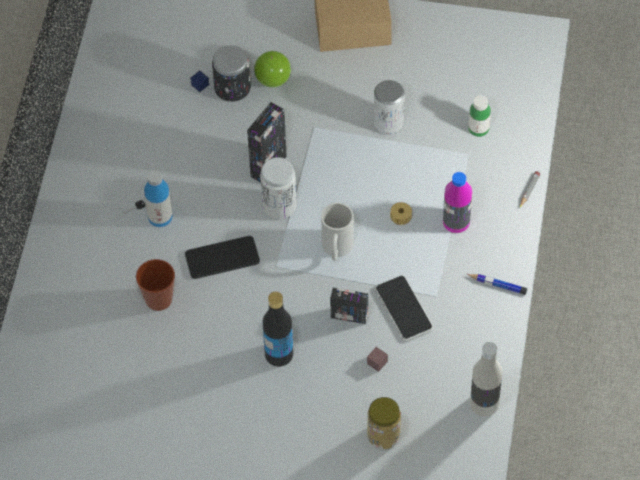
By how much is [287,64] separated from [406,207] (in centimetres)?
44.0

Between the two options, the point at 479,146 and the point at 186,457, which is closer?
the point at 186,457

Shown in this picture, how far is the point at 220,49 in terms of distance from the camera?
16.673 feet

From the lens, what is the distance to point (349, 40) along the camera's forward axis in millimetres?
5187

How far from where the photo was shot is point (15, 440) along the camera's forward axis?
4706 mm

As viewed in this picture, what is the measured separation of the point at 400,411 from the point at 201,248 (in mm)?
610

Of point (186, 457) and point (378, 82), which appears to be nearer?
point (186, 457)

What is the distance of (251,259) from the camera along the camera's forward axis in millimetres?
4916

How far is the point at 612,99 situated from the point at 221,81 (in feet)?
4.094

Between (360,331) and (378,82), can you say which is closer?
(360,331)

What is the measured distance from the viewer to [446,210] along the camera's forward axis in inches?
192.75

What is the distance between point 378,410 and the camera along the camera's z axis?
15.103ft

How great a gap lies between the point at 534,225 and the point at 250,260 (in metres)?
0.614

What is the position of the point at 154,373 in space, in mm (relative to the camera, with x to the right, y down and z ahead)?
(-342, 276, 4783)

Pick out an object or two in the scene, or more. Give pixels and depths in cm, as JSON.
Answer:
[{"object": "marker", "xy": [499, 283], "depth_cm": 486.6}, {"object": "jar", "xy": [278, 188], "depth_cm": 487.2}]

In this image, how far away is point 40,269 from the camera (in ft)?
16.143

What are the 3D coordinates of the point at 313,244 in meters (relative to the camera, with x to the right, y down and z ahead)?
(-0.014, 0.010, 4.941)

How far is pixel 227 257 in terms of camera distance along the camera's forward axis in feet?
16.139
